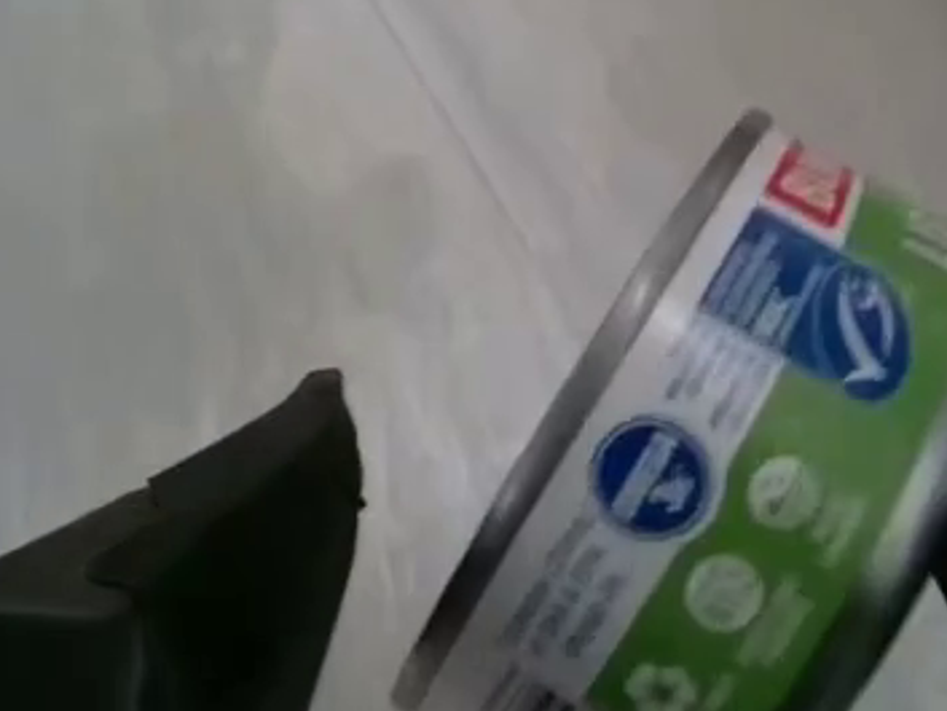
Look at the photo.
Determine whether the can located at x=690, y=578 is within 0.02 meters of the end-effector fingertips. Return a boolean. false
